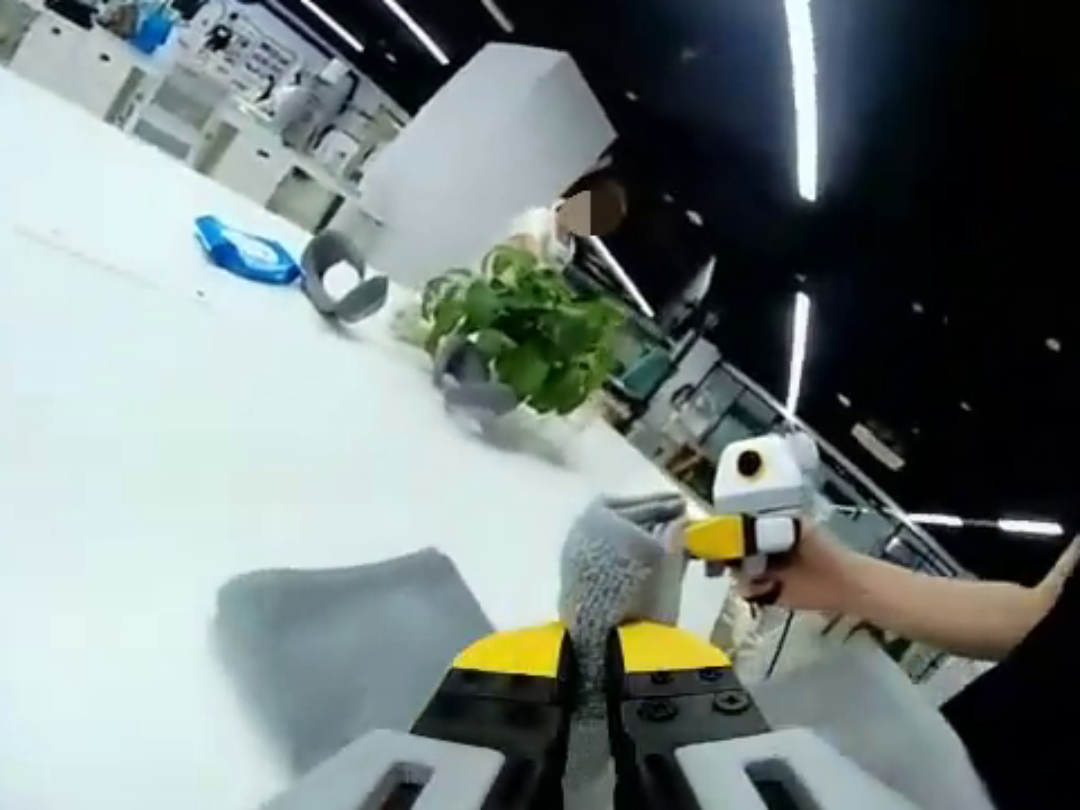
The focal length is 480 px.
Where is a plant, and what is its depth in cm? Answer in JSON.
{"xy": [542, 335], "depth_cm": 76.4}
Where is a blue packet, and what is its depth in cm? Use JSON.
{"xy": [252, 256], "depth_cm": 48.6}
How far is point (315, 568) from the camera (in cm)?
23.6
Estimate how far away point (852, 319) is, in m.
3.836
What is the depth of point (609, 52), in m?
2.831
